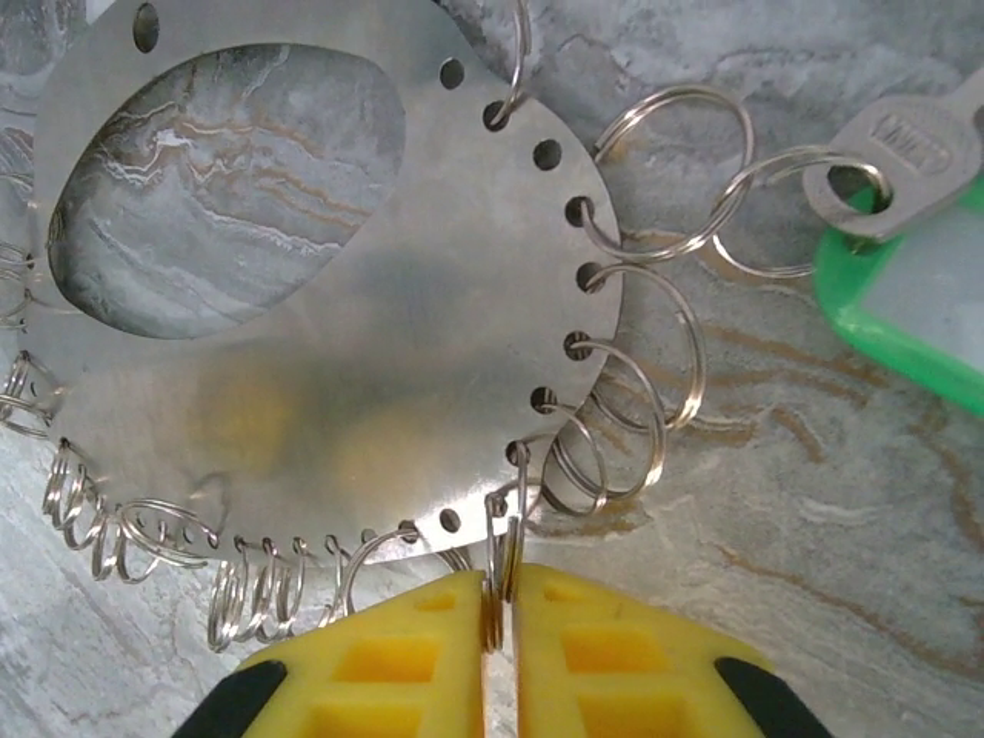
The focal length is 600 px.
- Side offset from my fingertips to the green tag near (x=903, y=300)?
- Right: 4.5 centimeters
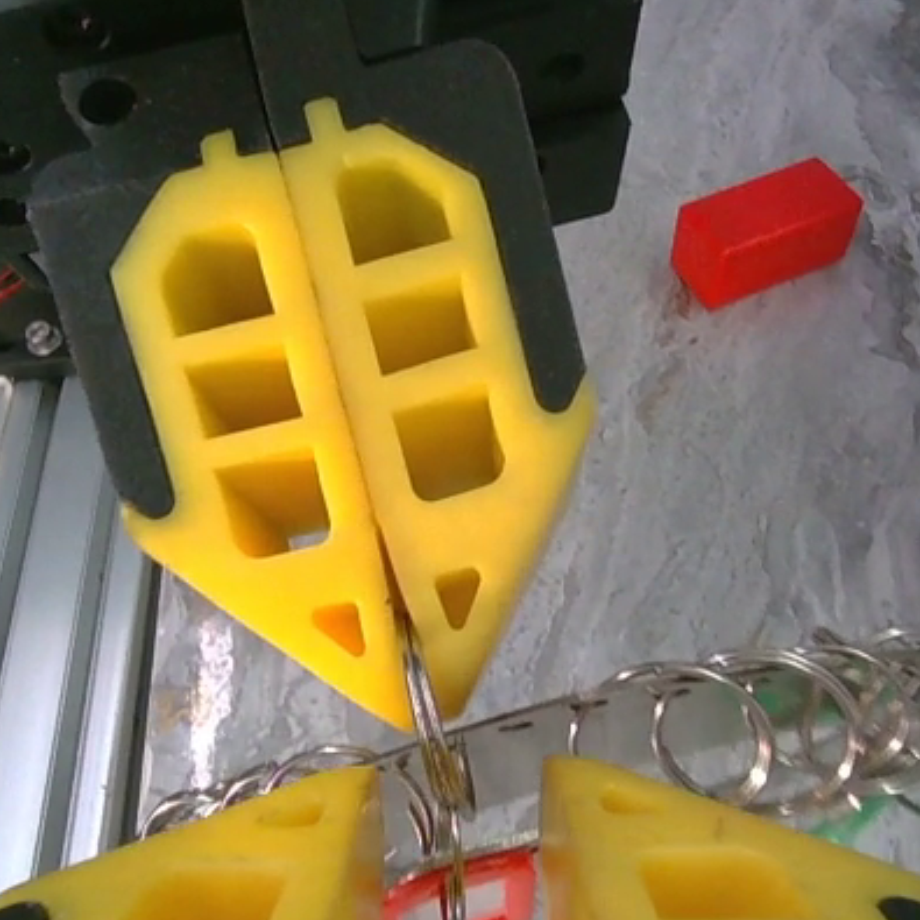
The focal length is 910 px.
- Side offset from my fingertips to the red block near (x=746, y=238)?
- Right: 10.3 centimeters
